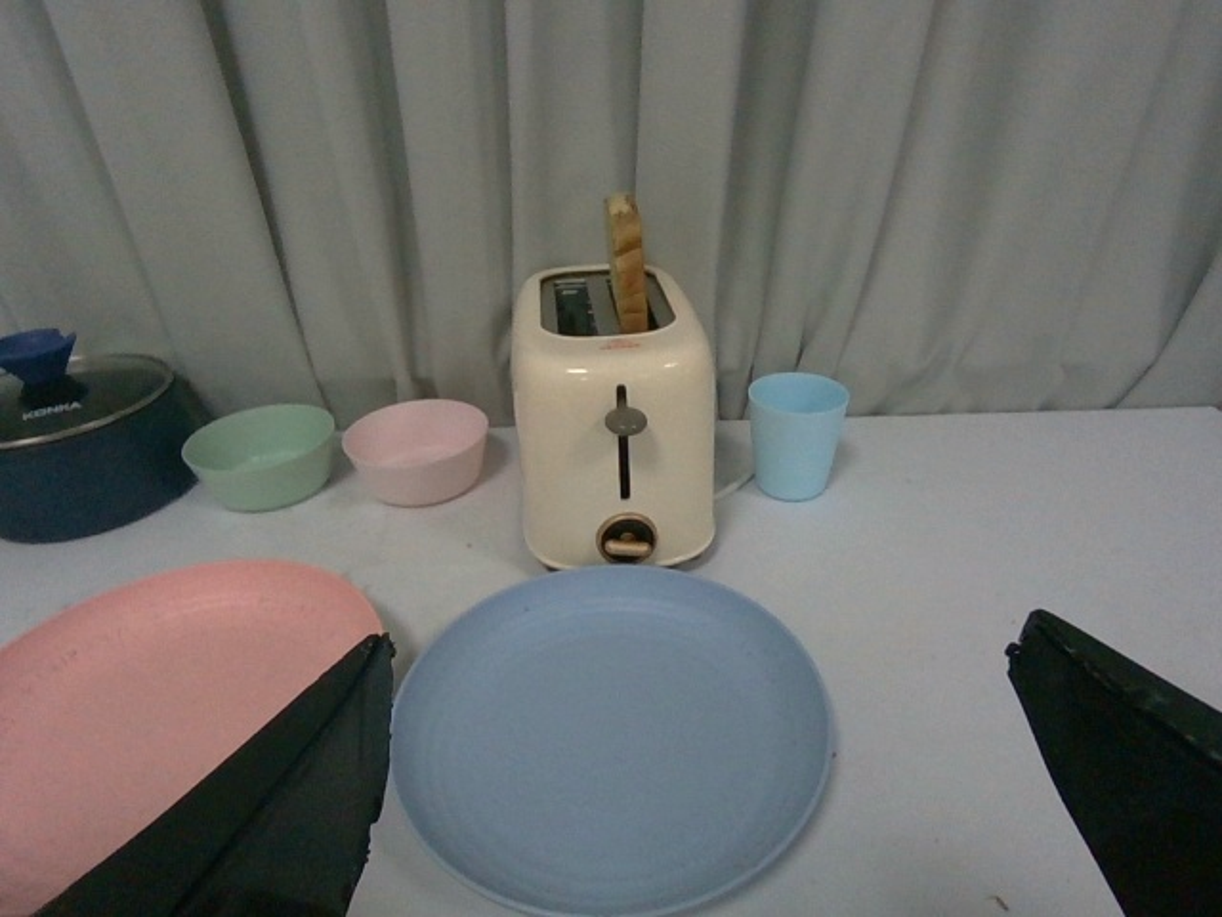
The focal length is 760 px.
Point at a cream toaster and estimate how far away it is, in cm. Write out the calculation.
Pixel: (613, 409)
Opposite edges: (515, 419), (714, 412)
Size in the image = √((714 − 515)² + (419 − 412)²) = 199 px
True size ≈ 12.7 cm
Depth = focal length × true size ÷ size in the image = 760 × 12.7 ÷ 199 = 48.5 cm
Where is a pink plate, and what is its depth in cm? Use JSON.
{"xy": [146, 682], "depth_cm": 44.6}
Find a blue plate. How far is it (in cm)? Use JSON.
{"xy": [613, 734], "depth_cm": 40.7}
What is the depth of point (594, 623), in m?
0.479
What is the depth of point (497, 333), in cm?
65.6
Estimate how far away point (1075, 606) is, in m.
0.496
